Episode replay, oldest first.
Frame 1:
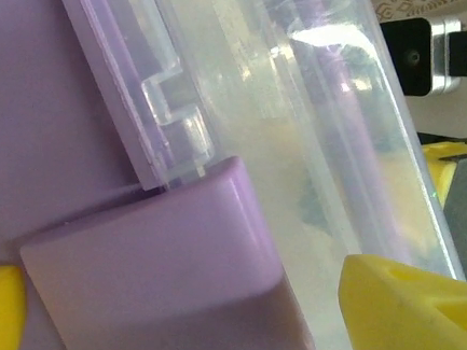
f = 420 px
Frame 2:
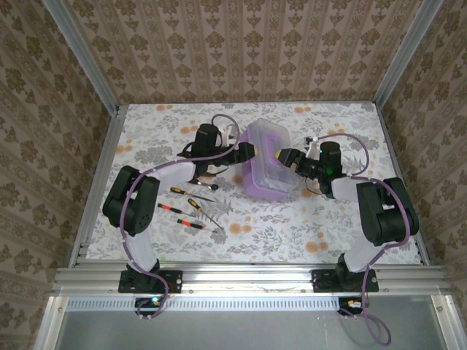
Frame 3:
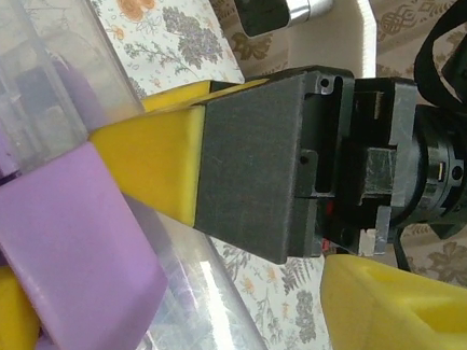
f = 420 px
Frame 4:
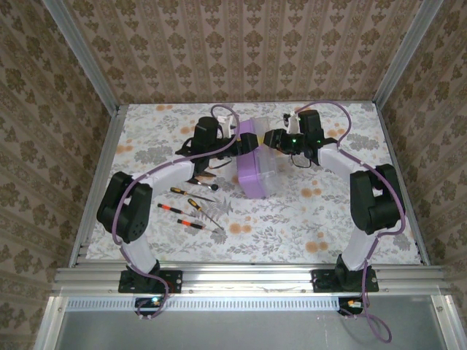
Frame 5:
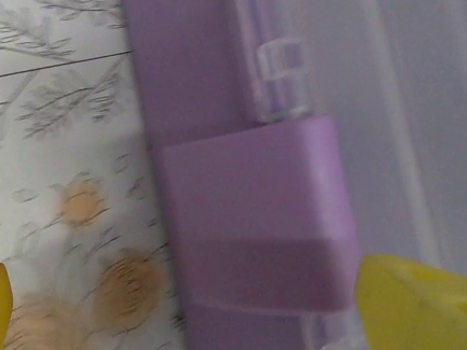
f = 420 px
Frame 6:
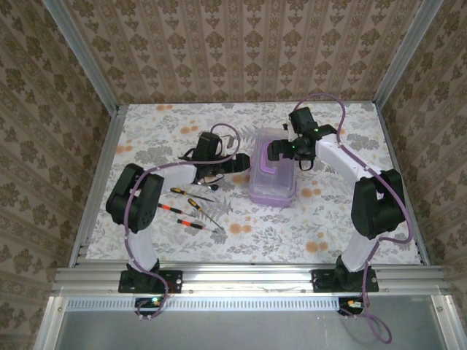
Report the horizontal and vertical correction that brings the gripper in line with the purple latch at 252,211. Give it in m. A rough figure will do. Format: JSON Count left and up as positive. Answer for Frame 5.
{"left_m": -0.02, "up_m": 0.00}
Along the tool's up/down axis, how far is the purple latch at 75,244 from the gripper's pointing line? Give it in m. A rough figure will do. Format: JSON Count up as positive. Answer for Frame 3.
{"up_m": 0.01}
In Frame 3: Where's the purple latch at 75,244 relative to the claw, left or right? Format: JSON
{"estimate": "left"}
